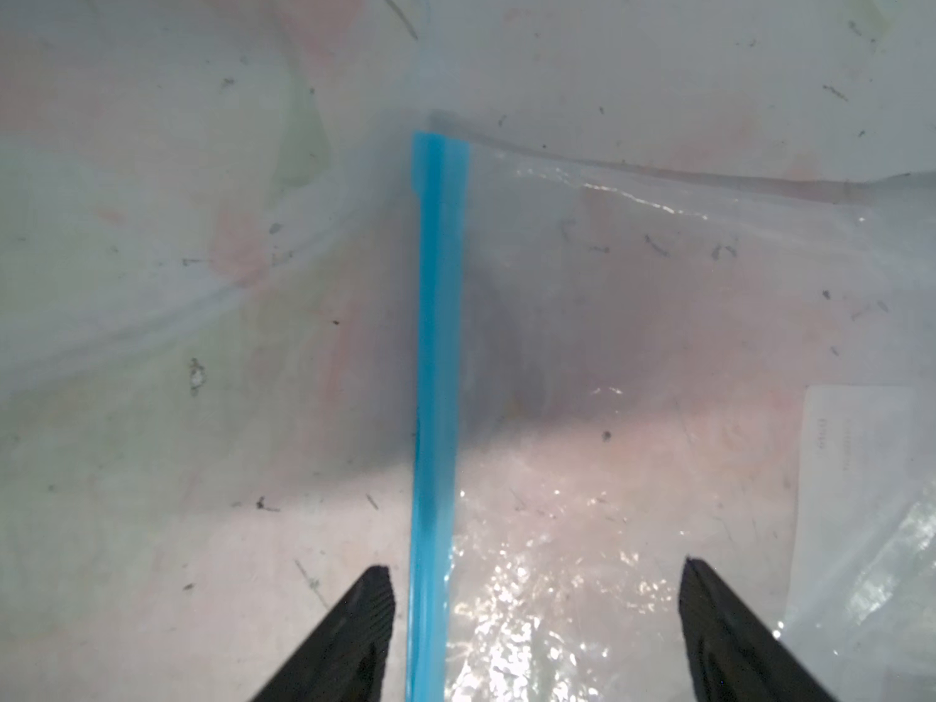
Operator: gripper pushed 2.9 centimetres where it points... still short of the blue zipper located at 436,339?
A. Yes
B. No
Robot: A
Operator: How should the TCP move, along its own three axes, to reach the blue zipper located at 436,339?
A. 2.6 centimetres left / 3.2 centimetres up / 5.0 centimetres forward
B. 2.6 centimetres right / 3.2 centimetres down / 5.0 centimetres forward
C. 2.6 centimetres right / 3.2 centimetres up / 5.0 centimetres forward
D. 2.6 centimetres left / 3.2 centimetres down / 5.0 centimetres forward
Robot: A
